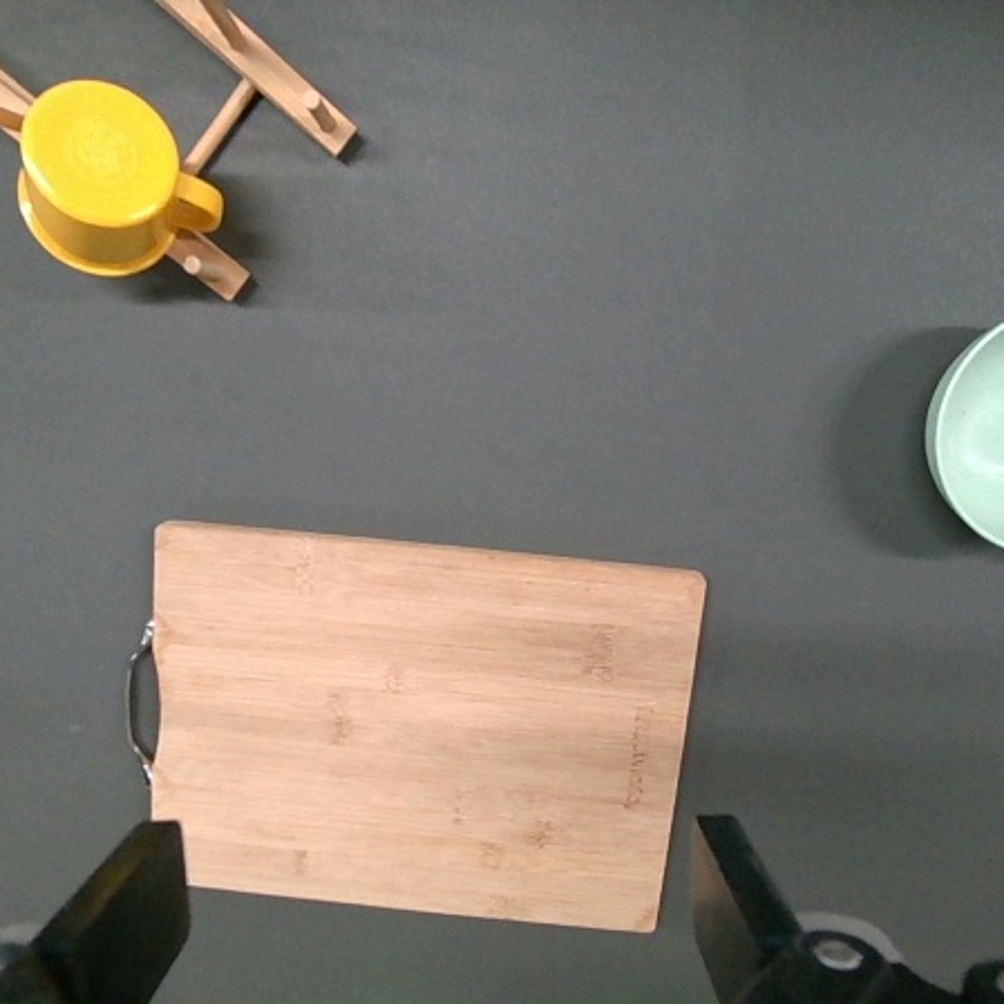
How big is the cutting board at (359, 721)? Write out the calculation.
True size ≈ 32.3 cm
Opposite edges: (161, 702), (679, 752)
Size in pixels = √((679 − 161)² + (752 − 702)²) = 520 px
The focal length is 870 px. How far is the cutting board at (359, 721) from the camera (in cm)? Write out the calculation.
Distance = focal length × true size ÷ size in pixels = 870 × 32.3 ÷ 520 = 54.0 cm
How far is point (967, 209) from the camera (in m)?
0.484
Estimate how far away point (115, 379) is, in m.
0.513
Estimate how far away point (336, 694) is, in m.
0.534
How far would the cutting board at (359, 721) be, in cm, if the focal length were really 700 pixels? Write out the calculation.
Distance = focal length × true size ÷ size in pixels = 700 × 32.3 ÷ 520 = 43.5 cm
